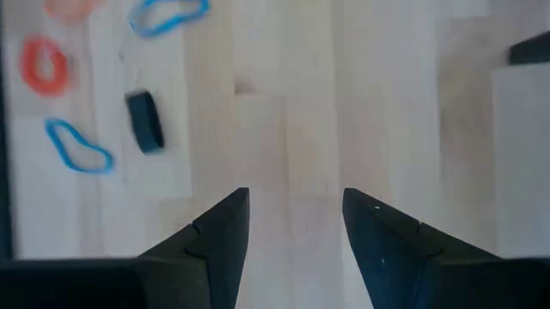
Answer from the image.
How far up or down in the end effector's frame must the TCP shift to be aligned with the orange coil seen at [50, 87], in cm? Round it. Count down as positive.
-2
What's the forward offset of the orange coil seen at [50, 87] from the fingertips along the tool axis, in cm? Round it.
18
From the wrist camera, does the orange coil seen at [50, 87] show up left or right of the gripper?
left
